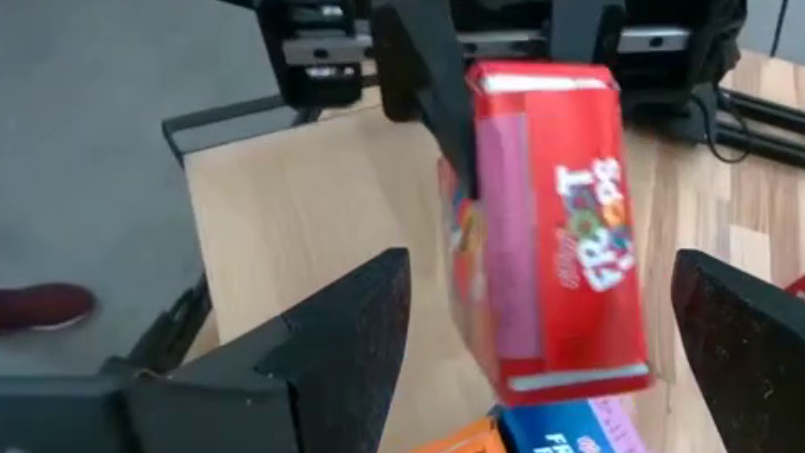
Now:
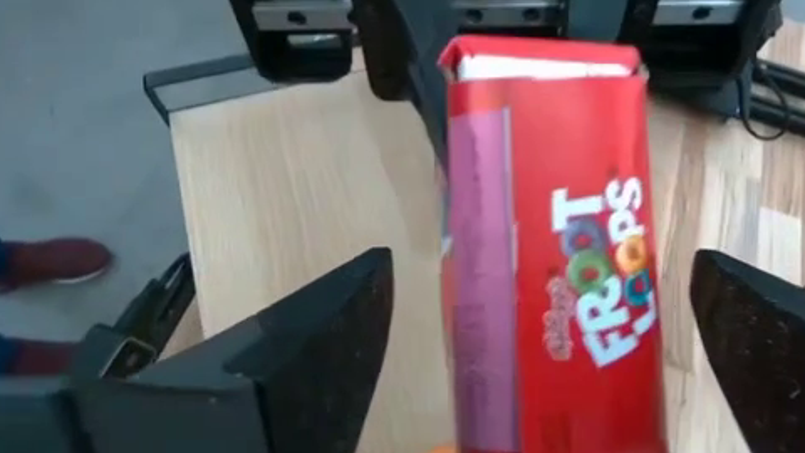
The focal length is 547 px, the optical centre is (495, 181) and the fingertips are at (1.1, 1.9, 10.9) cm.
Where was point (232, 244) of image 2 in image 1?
[247, 273]
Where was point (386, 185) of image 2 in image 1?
[386, 213]
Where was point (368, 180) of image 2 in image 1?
[369, 209]
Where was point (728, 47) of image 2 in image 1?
[680, 69]
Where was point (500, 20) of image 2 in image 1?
[493, 52]
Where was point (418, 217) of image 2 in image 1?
[415, 241]
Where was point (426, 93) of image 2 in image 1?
[438, 112]
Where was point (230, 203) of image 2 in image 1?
[244, 236]
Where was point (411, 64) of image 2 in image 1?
[422, 89]
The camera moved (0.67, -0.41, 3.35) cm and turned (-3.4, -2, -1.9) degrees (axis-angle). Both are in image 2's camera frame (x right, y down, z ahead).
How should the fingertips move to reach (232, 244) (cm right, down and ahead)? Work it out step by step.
Match in image 1: (247, 273)
Lens distortion: small
Without the rotation = (247, 273) rotated by (3.4, 2, 1.9) degrees = (269, 231)
Shift in x = 269 − 232 = 37 px
Pixels from centre = 269 − 495 = -226 px
Depth = (focal length × move right − pixels from centre × move ahead) / shift = (547 × 0.67 − (-226) × 3.35) / 37 = (366.49 − (-757.1)) / 37 = 1123.59 / 37 = 30.4 cm
Right of the camera = (x − centre x) × depth / focal length = (232 − 495) × 30.4 / 547 = -14.6 cm
Down from the camera = (y − centre y) × depth / focal length = (244 − 181) × 30.4 / 547 = 3.5 cm
From the fingertips = (right, down, depth) − fingertips = (-14.6, 3.5, 30.4) − (1.1, 1.9, 10.9) = (-15.7, 1.6, 19.5) cm
If I closed now, would that point be between the fingertips? no
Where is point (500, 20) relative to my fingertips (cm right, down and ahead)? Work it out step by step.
Match in image 1: (493, 52)
Lens distortion: small
Without the rotation = (493, 52) rotated by (3.4, 2, 1.9) degrees = (517, 17)
Shift in x = 517 − 500 = 17 px
Pixels from centre = 517 − 495 = 22 px
Depth = (focal length × move right − pixels from centre × move ahead) / shift = (547 × 0.67 − 22 × 3.35) / 17 = (366.49 − 73.7) / 17 = 292.79 / 17 = 17.2 cm
Right of the camera = (x − centre x) × depth / focal length = (500 − 495) × 17.2 / 547 = 0.2 cm
Down from the camera = (y − centre y) × depth / focal length = (20 − 181) × 17.2 / 547 = -5.1 cm
From the fingertips = (right, down, depth) − fingertips = (0.2, -5.1, 17.2) − (1.1, 1.9, 10.9) = (-0.9, -7.0, 6.3) cm
If I closed now, would that point be between the fingertips? no
